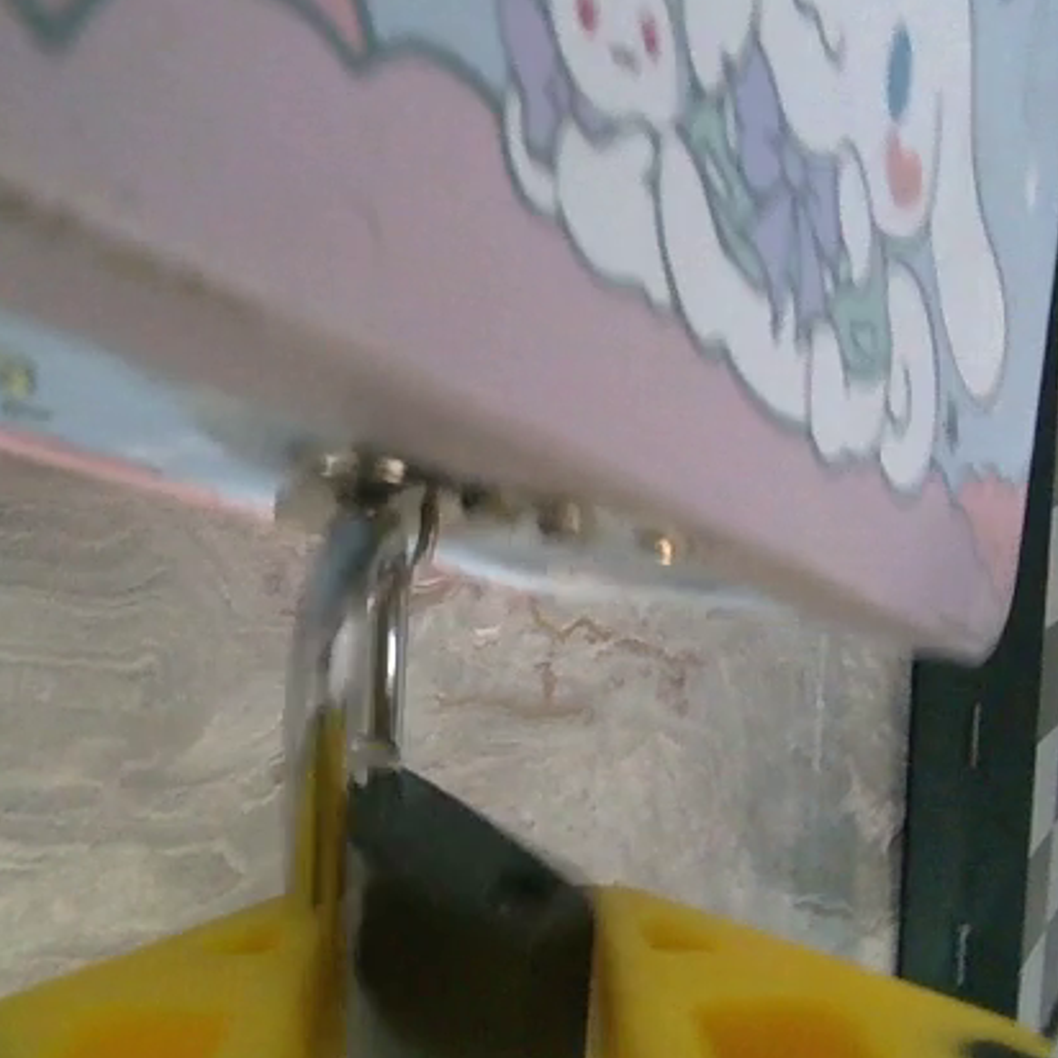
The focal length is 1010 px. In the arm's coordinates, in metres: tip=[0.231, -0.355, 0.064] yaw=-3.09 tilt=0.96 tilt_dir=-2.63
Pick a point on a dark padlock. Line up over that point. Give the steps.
Dark padlock: at (471, 938)
Where the gripper would land: (153, 838)
Error right in the picture ≈ -0.010 m (measured parallel to the ground, though from here the point appears right of the landing spot)
Error up in the picture ≈ 0.007 m (measured parallel to the ground, though from here the point appears below the landing spot)
Picture right, in the arm's axes = (cos(yaw), sin(yaw)) = (cos(-3.09), sin(-3.09)) = (-0.999, -0.052)
Picture up, in the arm's axes = (-sin(yaw), cos(yaw)) = (0.052, -0.999)
Move = error right * picture right + error up * picture up = -0.010 * (-0.999, -0.052) + 0.007 * (0.052, -0.999) = (0.010, -0.006) m
Goal = tip + move = (0.231, -0.355) + (0.010, -0.006) = (0.241, -0.361) m
Distance to move = sqrt(0.010^2 + (-0.006)^2) = 0.012 m
Lined up before moving (within 0.02 m)? 0.012 < 0.02, so yes
